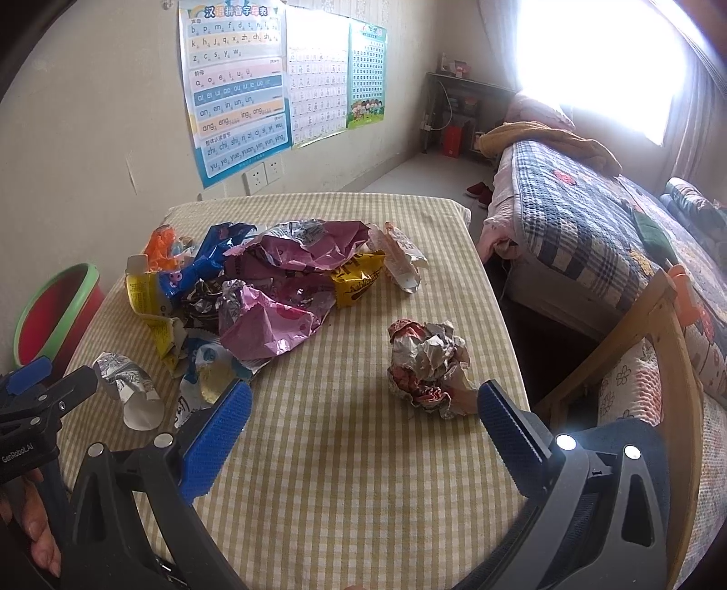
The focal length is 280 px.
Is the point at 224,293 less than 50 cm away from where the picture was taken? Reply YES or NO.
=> YES
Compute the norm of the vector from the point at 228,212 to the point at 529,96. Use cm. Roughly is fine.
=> 207 cm
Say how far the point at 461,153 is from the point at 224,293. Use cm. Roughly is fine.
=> 246 cm
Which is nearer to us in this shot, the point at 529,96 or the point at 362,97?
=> the point at 362,97
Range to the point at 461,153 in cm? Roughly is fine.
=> 204 cm
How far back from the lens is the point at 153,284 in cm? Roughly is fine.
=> 21 cm
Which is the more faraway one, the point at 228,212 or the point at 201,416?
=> the point at 228,212
